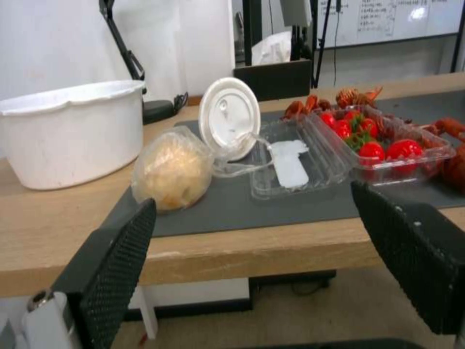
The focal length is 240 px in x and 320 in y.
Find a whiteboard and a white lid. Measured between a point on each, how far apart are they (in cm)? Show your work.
Whiteboard: at (367, 21), depth ≈ 230.2 cm
White lid: at (230, 110), depth ≈ 33.2 cm
Offset across the image ≈ 173.6 cm
Depth offset = 230.2 − 33.2 = 197.0 cm
Distance = √(offset across the image² + depth offset²) = √(173.6² + 197.0²) = 262.6 cm
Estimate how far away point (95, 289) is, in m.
0.070
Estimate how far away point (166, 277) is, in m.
0.209
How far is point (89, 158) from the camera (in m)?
0.339
